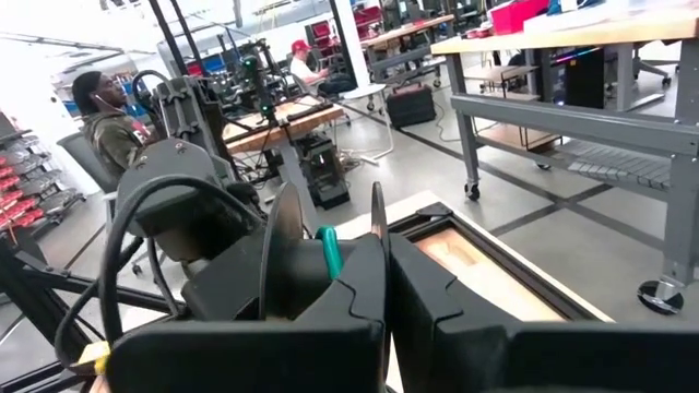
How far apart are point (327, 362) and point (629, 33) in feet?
4.135

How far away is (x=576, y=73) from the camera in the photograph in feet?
9.207

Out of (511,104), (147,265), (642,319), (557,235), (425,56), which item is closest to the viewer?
(642,319)

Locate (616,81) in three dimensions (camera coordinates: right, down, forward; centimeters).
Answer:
(224.1, -93.7, 291.6)

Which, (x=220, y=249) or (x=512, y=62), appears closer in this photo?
(x=220, y=249)

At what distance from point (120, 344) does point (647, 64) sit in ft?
14.444

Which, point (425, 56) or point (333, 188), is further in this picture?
point (425, 56)

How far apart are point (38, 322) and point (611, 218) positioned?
2.206 m

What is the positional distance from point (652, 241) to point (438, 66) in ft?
14.471

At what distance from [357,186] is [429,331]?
10.106 ft

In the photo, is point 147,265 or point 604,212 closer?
point 604,212

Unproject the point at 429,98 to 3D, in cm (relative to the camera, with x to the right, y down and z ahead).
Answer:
(95.7, -111.5, 414.2)

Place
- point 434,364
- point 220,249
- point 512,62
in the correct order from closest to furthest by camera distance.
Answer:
point 434,364
point 220,249
point 512,62

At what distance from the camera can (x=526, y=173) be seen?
2.468m

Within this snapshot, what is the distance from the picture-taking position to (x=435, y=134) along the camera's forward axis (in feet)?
12.323

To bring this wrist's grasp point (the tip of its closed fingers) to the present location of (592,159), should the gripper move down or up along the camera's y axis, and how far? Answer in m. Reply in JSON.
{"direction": "up", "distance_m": 0.152}

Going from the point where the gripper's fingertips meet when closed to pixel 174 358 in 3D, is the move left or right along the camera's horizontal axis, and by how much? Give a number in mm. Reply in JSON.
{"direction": "left", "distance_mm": 28}

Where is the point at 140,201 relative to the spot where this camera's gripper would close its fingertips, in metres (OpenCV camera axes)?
(-0.127, -0.014, 0.088)

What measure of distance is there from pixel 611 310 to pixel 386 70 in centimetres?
448.1

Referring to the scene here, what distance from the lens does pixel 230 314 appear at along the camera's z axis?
0.173m

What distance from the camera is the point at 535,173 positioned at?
95.58 inches

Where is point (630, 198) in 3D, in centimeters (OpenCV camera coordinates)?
(152.4, 2.5, 188.3)

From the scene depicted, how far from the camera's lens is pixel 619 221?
1743mm

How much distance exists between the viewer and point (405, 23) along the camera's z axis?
5.290 metres

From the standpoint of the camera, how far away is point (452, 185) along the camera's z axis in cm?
262.9

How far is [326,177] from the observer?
9.515 ft

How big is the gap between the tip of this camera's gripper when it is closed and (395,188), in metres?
2.802
